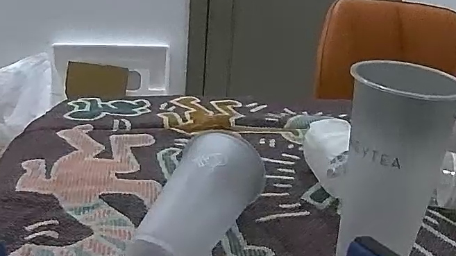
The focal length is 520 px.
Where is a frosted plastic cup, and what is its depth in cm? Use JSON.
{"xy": [216, 179], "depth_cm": 43.5}
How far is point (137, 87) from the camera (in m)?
1.999
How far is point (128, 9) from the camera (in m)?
1.929
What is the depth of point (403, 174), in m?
0.323
